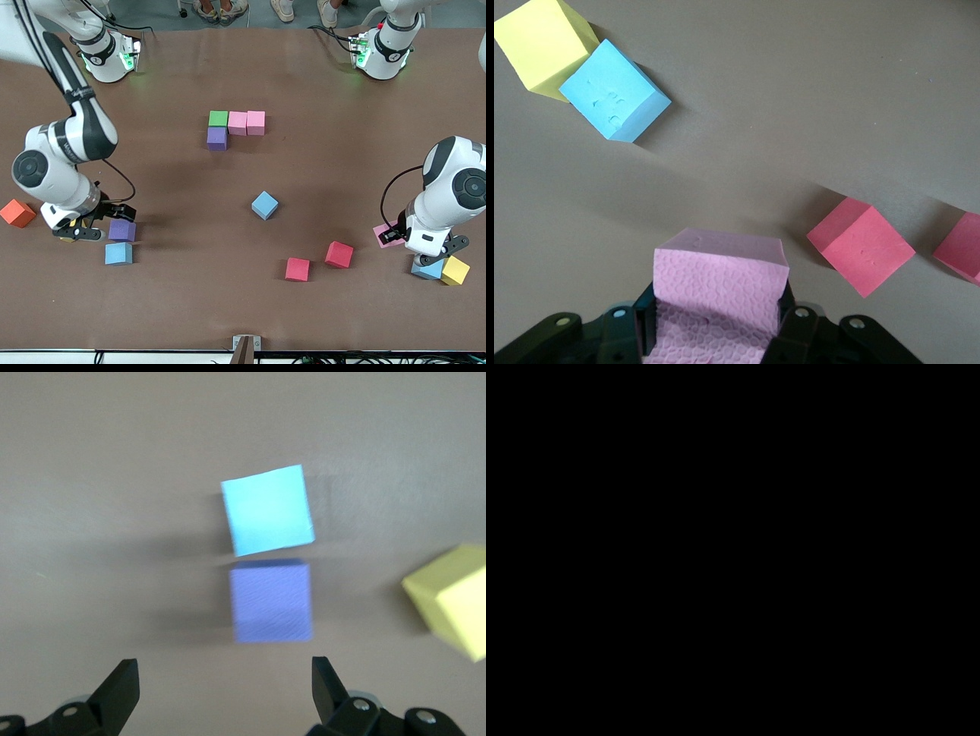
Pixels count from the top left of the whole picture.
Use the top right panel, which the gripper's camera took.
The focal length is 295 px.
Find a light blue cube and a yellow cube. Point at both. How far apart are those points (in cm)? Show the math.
Light blue cube: pixel (614, 90), depth ≈ 24.9 cm
Yellow cube: pixel (543, 45), depth ≈ 24.6 cm
Offset in the image plane ≈ 6.9 cm
Depth offset = 24.9 − 24.6 = 0.3 cm
Straight-line distance = √(offset in the image plane² + depth offset²) = √(6.9² + 0.3²) = 6.9 cm
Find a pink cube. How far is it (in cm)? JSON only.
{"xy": [719, 293], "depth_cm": 12.0}
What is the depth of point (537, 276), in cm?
33.0
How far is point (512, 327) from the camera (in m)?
0.337
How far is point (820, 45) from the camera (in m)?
0.298
